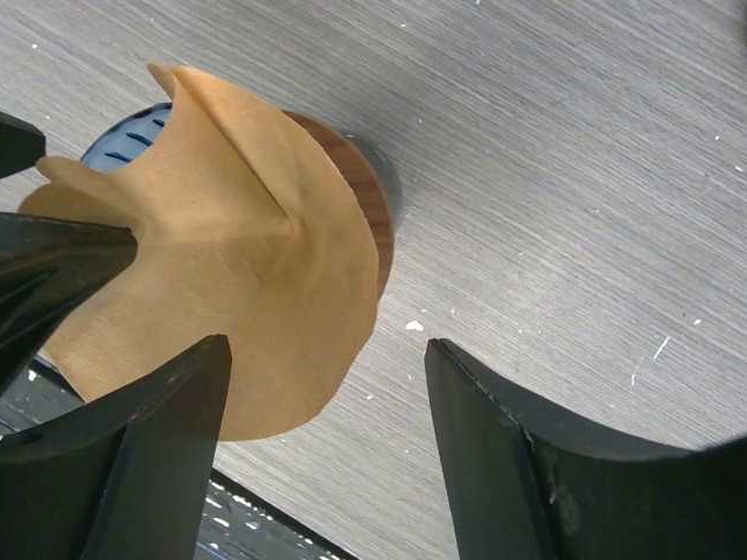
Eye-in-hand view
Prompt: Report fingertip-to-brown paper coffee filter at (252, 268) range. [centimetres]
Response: 3.2

